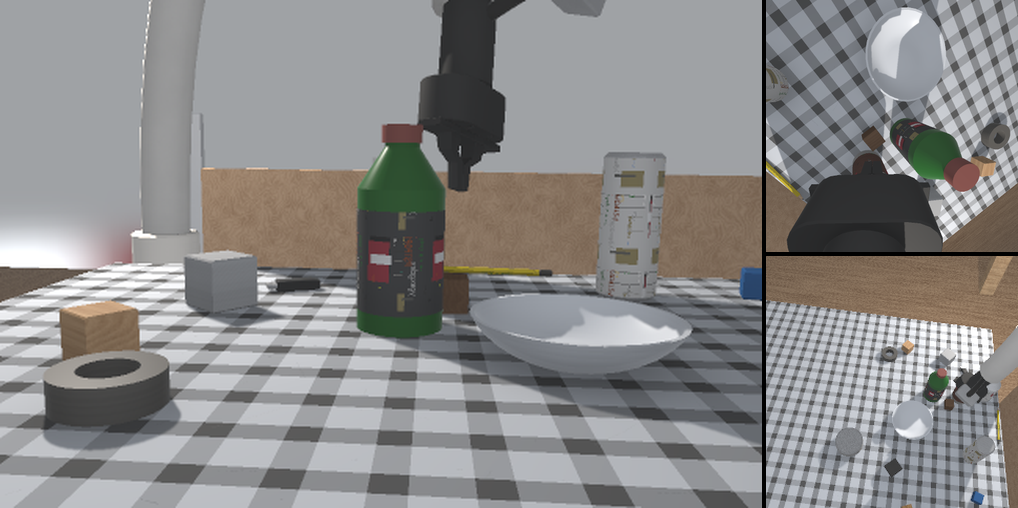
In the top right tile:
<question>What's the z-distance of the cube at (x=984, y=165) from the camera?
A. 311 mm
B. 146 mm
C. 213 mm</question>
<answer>A.</answer>
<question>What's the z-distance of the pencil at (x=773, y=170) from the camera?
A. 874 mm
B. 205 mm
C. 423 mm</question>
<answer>B.</answer>
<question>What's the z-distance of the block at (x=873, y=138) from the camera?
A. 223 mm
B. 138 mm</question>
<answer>A.</answer>
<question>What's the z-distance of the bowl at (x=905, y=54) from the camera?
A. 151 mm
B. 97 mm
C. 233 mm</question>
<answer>C.</answer>
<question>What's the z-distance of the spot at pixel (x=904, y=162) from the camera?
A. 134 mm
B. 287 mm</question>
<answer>B.</answer>
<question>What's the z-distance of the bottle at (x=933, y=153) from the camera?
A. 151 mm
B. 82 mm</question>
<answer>A.</answer>
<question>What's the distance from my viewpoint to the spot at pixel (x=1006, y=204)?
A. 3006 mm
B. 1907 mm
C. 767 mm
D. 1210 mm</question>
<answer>B.</answer>
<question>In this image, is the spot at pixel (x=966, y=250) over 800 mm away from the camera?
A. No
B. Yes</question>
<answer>B.</answer>
